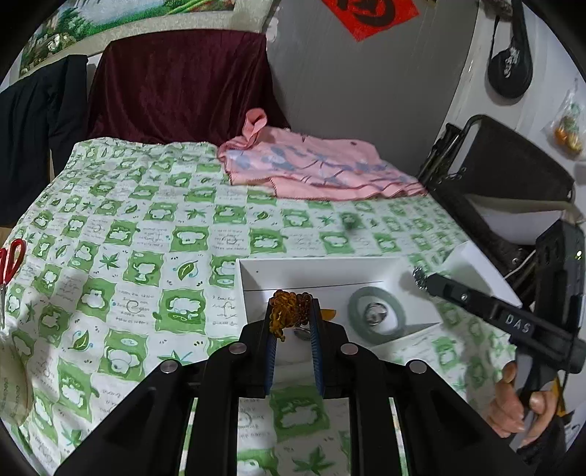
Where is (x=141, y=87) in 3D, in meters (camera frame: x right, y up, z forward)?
(-0.343, 0.365, 0.319)

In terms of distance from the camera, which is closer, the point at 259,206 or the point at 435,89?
the point at 259,206

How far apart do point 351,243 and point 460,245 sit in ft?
0.727

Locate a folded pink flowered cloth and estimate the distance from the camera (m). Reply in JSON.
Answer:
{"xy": [315, 165], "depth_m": 0.445}

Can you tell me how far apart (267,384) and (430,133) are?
40.86 inches

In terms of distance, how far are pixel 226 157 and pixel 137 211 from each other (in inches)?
7.67

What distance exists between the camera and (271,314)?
10.4 cm

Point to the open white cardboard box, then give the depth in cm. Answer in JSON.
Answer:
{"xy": [315, 270], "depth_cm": 21.5}

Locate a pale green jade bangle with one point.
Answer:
(377,315)

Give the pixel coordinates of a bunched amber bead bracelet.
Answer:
(285, 311)

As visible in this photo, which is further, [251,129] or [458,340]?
[251,129]

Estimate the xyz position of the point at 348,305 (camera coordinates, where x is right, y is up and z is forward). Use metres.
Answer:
(0.057, -0.058, 0.226)

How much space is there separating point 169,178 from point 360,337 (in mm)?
360

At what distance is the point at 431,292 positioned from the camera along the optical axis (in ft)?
0.561

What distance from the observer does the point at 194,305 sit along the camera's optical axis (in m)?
0.185

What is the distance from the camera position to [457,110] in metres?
0.620

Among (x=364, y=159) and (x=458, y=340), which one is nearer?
(x=458, y=340)

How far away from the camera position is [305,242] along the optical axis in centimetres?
28.9

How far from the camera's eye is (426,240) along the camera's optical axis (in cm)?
38.4

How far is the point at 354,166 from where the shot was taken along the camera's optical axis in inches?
21.09

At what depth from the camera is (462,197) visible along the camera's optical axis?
0.581m
